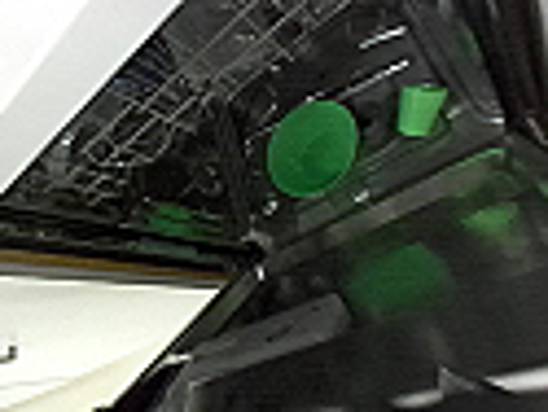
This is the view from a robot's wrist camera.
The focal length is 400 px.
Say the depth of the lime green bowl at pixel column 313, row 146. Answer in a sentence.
The depth is 28.7 inches.
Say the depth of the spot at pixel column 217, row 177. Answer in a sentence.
The depth is 31.1 inches.
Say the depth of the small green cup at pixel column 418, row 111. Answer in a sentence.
The depth is 25.7 inches.
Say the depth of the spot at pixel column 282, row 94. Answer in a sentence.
The depth is 31.8 inches.
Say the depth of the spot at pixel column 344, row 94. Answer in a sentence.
The depth is 31.0 inches.
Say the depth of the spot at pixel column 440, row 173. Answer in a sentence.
The depth is 23.9 inches.
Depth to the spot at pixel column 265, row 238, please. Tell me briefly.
32.5 inches, roughly.
